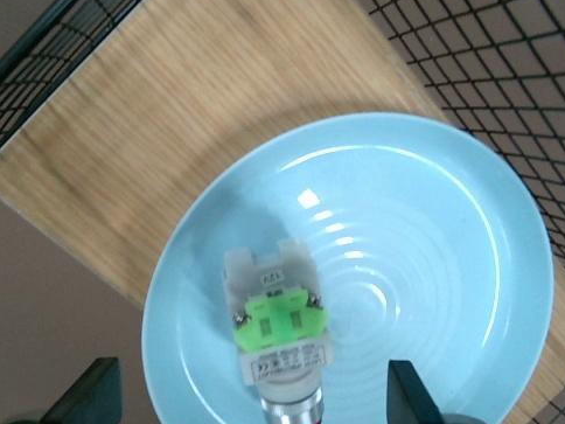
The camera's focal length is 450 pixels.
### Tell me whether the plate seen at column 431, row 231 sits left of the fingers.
no

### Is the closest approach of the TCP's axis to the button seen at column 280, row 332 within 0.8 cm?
no

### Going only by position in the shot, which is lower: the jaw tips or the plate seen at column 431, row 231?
the jaw tips

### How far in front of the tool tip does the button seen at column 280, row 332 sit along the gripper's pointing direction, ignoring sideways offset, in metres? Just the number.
0.011

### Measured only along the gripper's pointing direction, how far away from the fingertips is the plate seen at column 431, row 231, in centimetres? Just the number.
4.7

